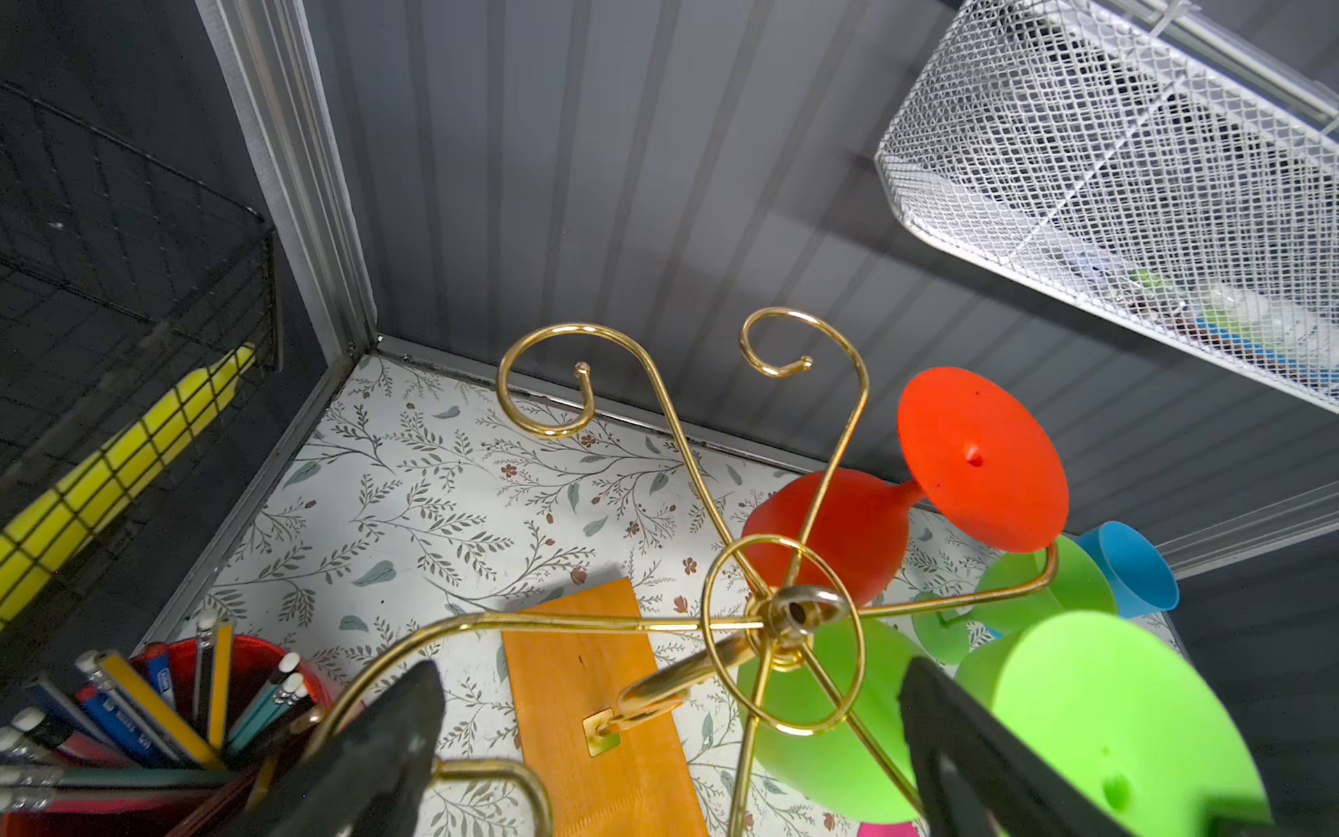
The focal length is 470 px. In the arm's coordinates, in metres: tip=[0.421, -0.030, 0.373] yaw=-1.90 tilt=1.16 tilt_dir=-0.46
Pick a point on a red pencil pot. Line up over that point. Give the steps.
Red pencil pot: at (258, 655)
Going straight down, the gripper lands at: (533, 789)
Gap right in the image ≈ -0.158 m
Gap up in the image ≈ 0.047 m
Image right, in the arm's axes = (cos(yaw), sin(yaw)) = (cos(-1.90), sin(-1.90)) = (-0.323, -0.946)
Image up, in the arm's axes = (-sin(yaw), cos(yaw)) = (0.946, -0.323)
Move = gap right × image right + gap up × image up = -0.158 × (-0.323, -0.946) + 0.047 × (0.946, -0.323) = (0.095, 0.134) m
New position = tip + move = (0.421, -0.030) + (0.095, 0.134) = (0.516, 0.104) m
Length of the move = √(0.095² + 0.134²) = 0.164 m
Lined up to begin with (within 0.02 m)? 0.164 ≥ 0.02, so no
